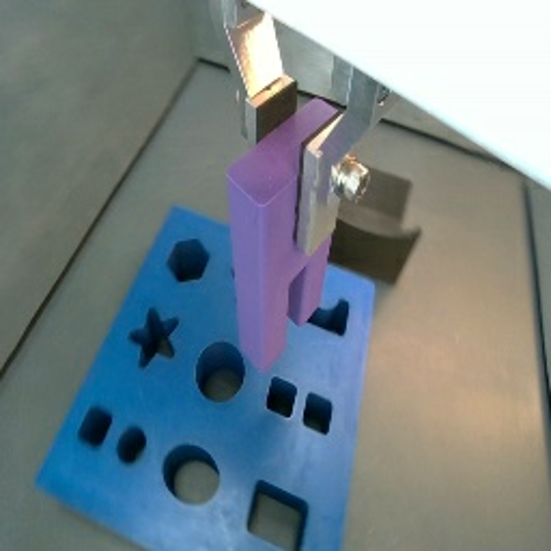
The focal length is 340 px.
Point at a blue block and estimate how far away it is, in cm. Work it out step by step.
Position in the image: (151, 405)
Endpoints: (99, 353), (354, 451)
Apparent size = sqrt((354 - 99)^2 + (451 - 353)^2) = 273 px
Actual size: about 22.6 cm
Distance from the camera = focal length * actual size / apparent size = 340 * 22.6 / 273 = 28.1 cm
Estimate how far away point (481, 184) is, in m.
0.487
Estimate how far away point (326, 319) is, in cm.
34.0
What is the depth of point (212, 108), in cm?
52.1
